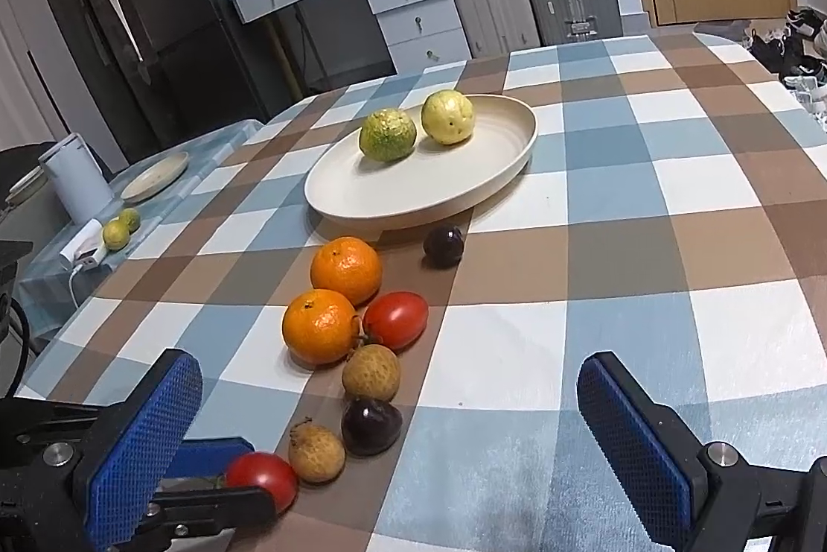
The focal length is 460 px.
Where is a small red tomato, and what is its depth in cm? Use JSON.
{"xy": [395, 321], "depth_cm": 23.2}
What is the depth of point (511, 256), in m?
0.27
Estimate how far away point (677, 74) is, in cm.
40.0
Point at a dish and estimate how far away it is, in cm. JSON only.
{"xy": [172, 167], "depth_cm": 107.4}
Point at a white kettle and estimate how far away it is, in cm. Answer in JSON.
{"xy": [68, 163], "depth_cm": 103.8}
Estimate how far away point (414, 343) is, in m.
0.24
